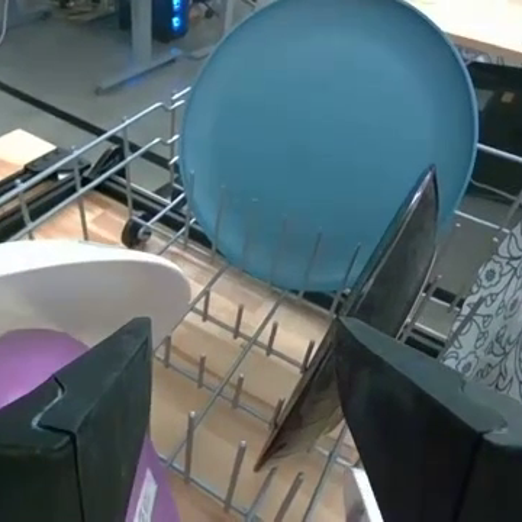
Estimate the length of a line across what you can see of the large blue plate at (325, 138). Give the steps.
True size ≈ 26.2 cm
Opposite edges: (179, 147), (476, 147)
Size in pixels = 476 − 179 = 297 px
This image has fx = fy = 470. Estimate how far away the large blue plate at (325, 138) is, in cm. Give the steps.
Distance from the camera = focal length × true size / size in pixels = 470 × 26.2 / 297 = 41.5 cm
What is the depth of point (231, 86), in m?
0.45
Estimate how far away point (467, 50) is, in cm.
143.8
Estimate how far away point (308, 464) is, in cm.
37.1
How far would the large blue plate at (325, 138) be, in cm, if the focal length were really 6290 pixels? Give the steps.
Distance from the camera = focal length × true size / size in pixels = 6290 × 26.2 / 297 = 554.9 cm
